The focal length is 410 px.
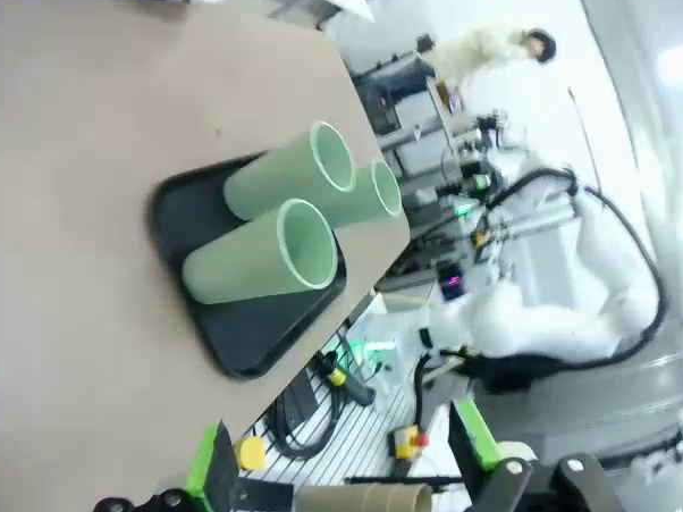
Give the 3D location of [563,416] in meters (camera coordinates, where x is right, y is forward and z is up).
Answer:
(1.865, 2.930, -1.332)

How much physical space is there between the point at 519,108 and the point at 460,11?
87.6 centimetres

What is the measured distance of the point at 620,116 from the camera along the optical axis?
2585mm

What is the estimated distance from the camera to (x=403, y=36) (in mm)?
2846

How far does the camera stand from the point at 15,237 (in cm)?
26.7

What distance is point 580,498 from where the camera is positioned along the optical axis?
7.7 centimetres

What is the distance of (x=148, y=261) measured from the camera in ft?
1.297

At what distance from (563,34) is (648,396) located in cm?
302.0

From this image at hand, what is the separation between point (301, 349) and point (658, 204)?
11.582ft

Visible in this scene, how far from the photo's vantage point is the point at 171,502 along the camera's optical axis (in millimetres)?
84

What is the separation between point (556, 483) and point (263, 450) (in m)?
0.645

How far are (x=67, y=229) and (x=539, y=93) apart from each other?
10.684ft

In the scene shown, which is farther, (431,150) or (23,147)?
(431,150)

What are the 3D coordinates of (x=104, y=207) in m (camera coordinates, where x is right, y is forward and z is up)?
(-0.232, 0.358, 0.049)

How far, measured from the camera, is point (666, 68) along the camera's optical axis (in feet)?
7.350

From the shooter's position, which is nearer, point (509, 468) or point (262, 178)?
point (509, 468)

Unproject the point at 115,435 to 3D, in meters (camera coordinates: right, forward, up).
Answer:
(-0.207, 0.311, -0.162)

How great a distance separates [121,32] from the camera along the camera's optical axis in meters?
0.402

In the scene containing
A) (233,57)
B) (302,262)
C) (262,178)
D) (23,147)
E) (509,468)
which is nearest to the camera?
(509,468)

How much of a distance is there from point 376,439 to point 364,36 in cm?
290.6

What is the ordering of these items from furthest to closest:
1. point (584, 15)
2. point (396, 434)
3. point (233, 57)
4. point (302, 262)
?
point (584, 15)
point (396, 434)
point (233, 57)
point (302, 262)

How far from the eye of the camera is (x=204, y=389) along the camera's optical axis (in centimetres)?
42.3

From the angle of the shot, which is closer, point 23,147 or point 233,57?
point 23,147
